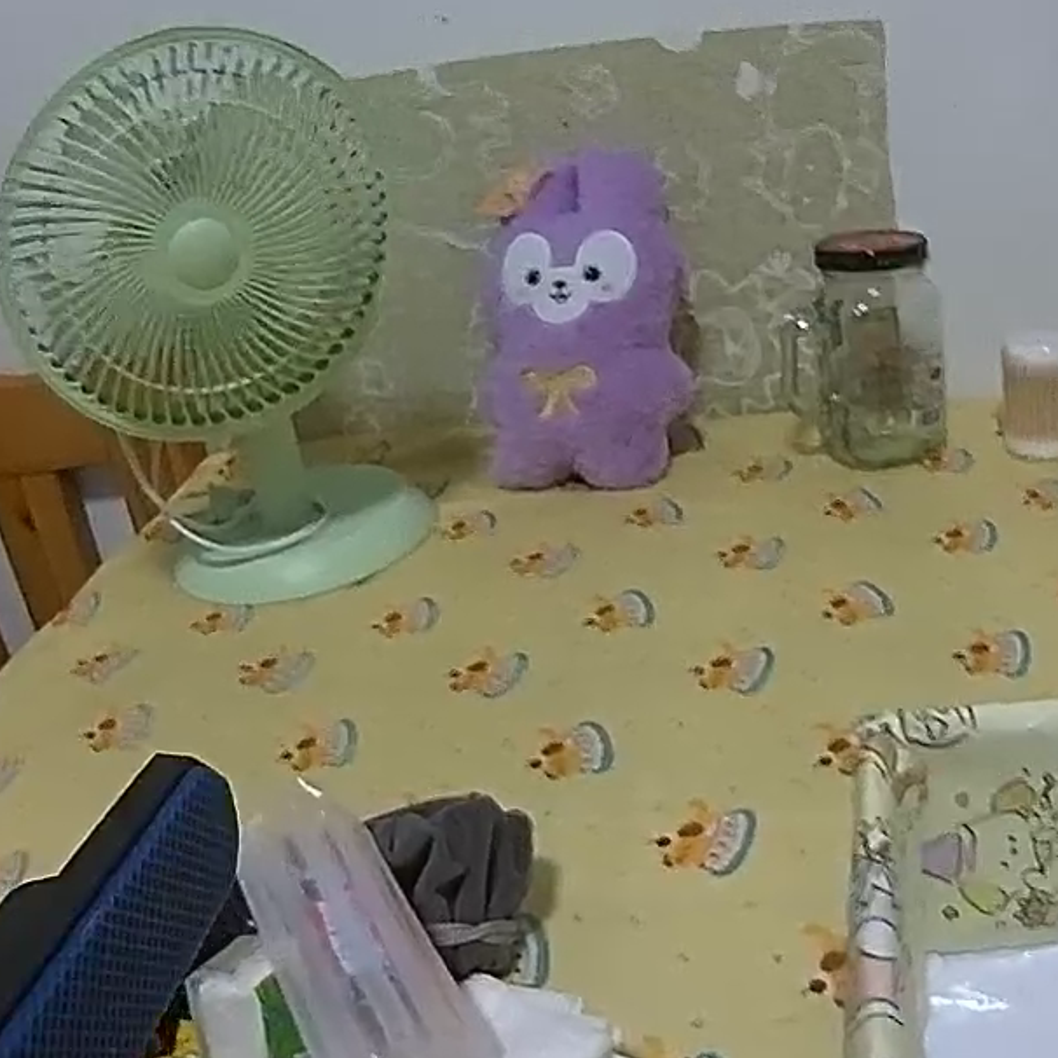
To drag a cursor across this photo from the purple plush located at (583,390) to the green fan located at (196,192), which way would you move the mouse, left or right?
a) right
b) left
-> b)
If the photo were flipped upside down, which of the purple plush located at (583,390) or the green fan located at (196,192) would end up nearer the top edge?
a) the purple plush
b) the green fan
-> a)
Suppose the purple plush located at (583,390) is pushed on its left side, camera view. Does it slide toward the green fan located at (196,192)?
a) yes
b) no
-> b)
